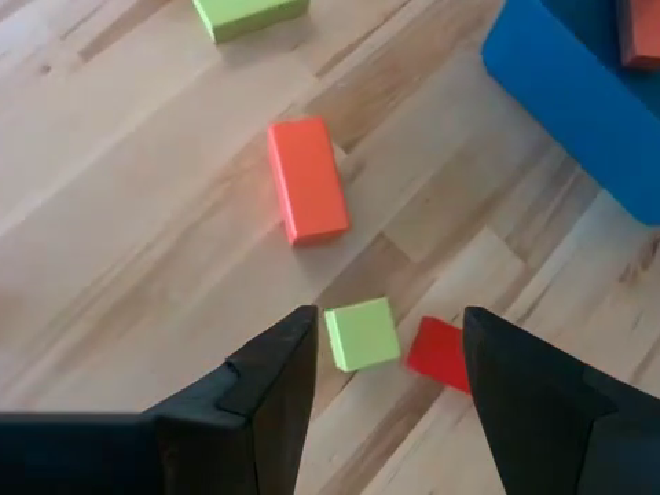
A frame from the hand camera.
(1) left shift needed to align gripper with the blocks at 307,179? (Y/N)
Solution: Y.
